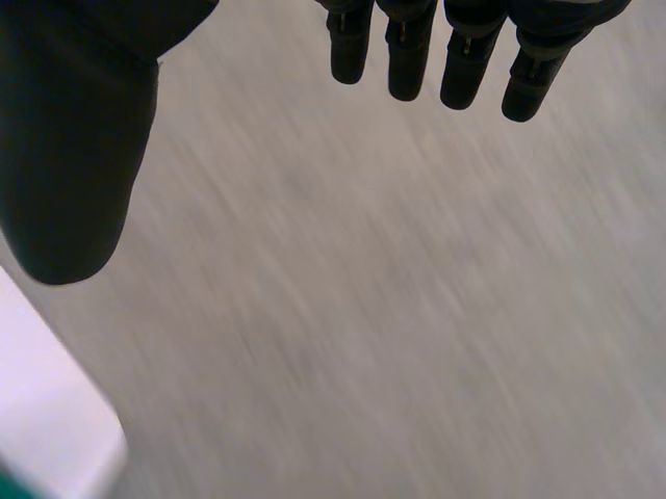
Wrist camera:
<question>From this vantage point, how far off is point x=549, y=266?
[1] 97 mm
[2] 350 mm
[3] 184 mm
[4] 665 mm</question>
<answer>4</answer>
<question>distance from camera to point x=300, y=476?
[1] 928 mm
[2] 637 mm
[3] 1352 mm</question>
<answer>2</answer>
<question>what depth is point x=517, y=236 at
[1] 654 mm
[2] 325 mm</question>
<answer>1</answer>
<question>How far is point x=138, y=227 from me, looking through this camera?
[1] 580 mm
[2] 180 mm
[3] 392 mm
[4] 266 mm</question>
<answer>1</answer>
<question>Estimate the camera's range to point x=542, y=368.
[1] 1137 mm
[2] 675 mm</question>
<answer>2</answer>
